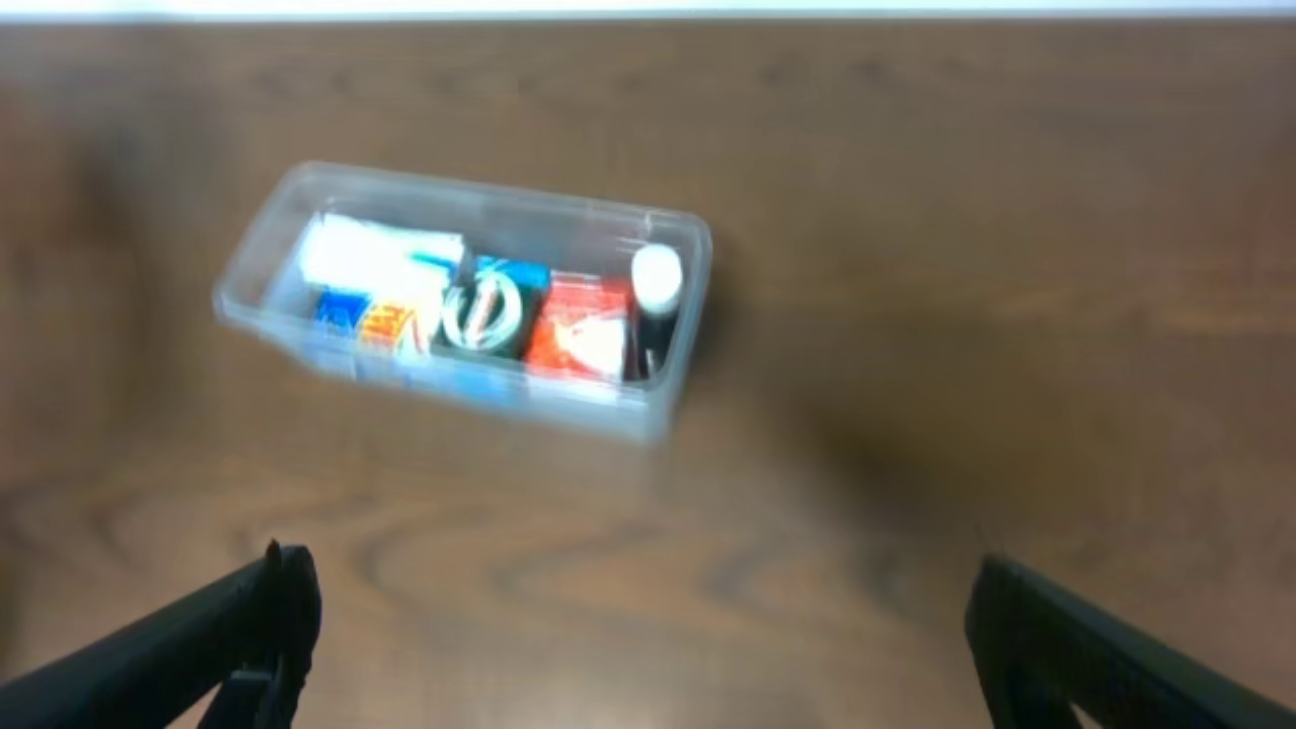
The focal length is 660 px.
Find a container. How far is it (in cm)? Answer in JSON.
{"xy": [574, 233], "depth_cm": 46.9}
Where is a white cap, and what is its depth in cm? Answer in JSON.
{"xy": [655, 264], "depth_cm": 38.9}
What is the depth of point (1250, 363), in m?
0.45
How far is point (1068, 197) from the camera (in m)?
0.53
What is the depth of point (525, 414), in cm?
47.8
